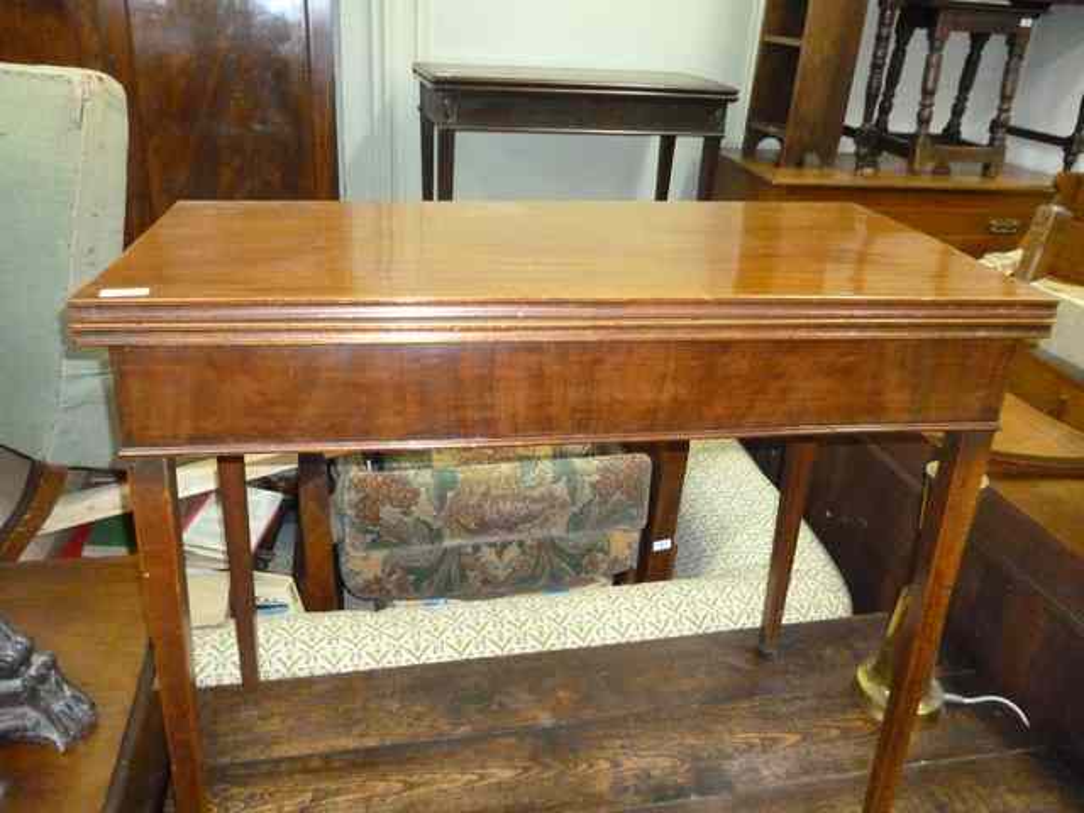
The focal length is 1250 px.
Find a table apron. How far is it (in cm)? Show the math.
Location: (551, 393)
Edges: (117, 400), (1005, 380)
Size in the image = sqrt((1005 - 117)**2 + (400 - 380)**2) = 888 px
Actual size ~ 81.6 cm
Depth = focal length * actual size / size in the image = 1250 * 81.6 / 888 = 114.9 cm
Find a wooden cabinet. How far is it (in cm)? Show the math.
Location: (905, 197)
Edges: (718, 173), (1047, 200)
Size in the image = sqrt((1047 - 718)**2 + (200 - 173)**2) = 330 px
Actual size ~ 75.2 cm
Depth = focal length * actual size / size in the image = 1250 * 75.2 / 330 = 284.8 cm
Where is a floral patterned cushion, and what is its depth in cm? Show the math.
Location: (490, 525)
Edges: (337, 539), (646, 512)
Size in the image = sqrt((646 - 337)**2 + (539 - 512)**2) = 310 px
Actual size ~ 46.5 cm
Depth = focal length * actual size / size in the image = 1250 * 46.5 / 310 = 187.5 cm
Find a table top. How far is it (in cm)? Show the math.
Location: (537, 276)
Edges: (70, 304), (1045, 297)
Size in the image = sqrt((1045 - 70)**2 + (304 - 297)**2) = 975 px
Actual size ~ 91.4 cm
Depth = focal length * actual size / size in the image = 1250 * 91.4 / 975 = 117.2 cm
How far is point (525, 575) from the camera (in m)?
1.958
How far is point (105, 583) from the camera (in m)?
1.494
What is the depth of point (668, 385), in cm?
116.1
